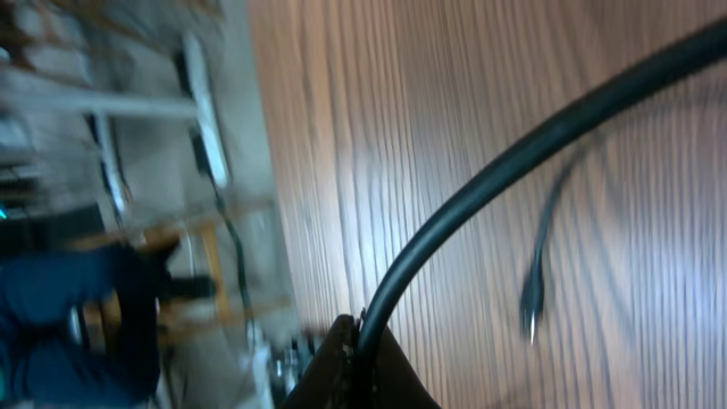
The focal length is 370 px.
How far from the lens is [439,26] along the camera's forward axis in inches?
9.74

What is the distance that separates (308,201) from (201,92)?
3.650ft

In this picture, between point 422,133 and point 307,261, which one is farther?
point 307,261

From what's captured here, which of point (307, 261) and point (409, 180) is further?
point (307, 261)

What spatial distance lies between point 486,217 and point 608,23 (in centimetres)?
12.9

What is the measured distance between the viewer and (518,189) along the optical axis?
0.775 feet

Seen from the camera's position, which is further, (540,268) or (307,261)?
(307,261)

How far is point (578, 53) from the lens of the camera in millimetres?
208

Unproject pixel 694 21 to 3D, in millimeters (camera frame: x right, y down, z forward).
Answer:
(163, -91, 181)

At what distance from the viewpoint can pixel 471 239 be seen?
0.26 metres

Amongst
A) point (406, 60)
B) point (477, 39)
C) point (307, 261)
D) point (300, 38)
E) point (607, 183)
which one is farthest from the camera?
point (307, 261)

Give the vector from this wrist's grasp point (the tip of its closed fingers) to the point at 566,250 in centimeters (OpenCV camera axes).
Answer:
(12.6, -0.6, 13.1)

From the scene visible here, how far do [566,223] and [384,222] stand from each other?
0.13m

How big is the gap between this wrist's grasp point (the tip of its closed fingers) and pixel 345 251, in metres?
0.22

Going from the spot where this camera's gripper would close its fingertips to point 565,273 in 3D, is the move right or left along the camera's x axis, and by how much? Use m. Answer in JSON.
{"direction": "right", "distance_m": 0.126}

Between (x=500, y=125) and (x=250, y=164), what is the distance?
1.08 m

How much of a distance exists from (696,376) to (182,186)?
147.1 centimetres

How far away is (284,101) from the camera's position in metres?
0.33

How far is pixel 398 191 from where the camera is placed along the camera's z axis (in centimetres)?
28.2

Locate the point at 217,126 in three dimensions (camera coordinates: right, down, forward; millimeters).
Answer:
(-503, -270, 1259)

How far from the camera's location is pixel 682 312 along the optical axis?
20.1cm

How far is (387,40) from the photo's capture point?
0.27 meters

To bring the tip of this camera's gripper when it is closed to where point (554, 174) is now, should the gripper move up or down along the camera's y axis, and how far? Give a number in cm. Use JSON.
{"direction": "up", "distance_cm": 5.3}

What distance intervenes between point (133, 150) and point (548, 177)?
1.69 meters

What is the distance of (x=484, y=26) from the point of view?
9.15 inches

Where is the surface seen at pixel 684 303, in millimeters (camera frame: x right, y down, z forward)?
(175, 54, 200)

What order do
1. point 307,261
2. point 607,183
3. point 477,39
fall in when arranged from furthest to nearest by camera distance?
point 307,261
point 477,39
point 607,183
